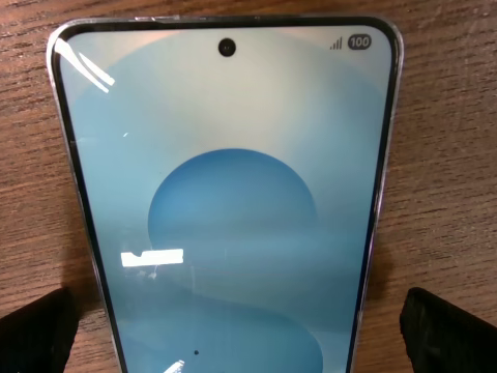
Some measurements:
<question>Which way should you move, and how far in each direction, so you point directly at the phone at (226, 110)?</question>
<answer>Needs 0.3 cm left and 5.4 cm up to point at the phone.</answer>
